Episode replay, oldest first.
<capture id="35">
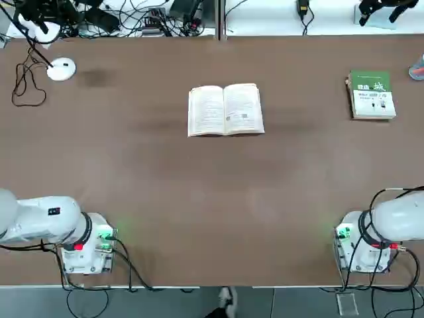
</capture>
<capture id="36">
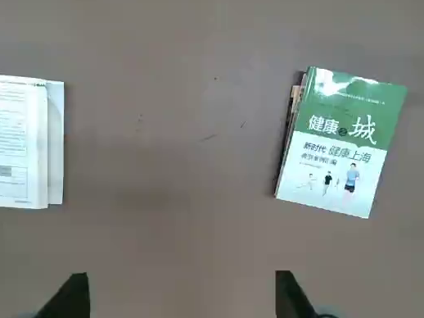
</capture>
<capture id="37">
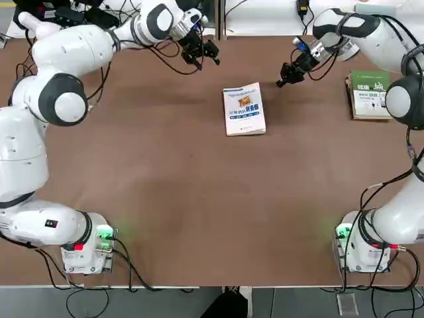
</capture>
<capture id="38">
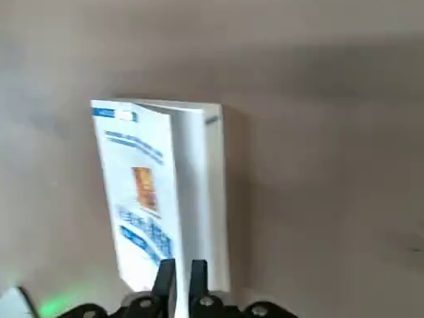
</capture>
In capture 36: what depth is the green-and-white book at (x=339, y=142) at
561 millimeters
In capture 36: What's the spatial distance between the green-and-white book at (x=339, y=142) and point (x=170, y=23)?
370 millimeters
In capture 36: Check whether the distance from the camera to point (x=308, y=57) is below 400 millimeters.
No
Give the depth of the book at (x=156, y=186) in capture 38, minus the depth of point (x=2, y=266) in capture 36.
-355 millimeters
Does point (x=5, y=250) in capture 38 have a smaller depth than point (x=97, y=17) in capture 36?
No
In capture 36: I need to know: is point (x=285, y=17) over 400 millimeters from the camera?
Yes
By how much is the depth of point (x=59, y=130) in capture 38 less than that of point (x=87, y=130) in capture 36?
137 millimeters
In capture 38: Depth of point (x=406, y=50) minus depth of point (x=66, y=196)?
-334 millimeters
